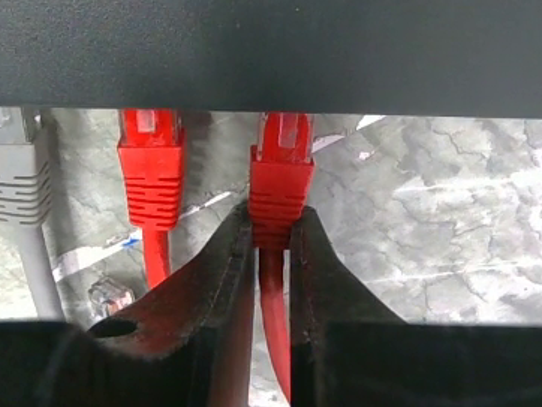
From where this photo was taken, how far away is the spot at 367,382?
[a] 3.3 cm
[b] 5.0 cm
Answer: [a] 3.3 cm
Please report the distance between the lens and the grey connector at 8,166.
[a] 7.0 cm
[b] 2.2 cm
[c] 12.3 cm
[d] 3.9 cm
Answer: [c] 12.3 cm
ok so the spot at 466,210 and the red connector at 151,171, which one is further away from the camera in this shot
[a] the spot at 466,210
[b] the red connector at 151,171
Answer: [a] the spot at 466,210
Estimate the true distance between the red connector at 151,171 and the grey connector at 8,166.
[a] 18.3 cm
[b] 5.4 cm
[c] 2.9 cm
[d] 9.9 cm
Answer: [c] 2.9 cm
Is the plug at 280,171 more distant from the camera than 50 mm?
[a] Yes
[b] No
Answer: [a] Yes
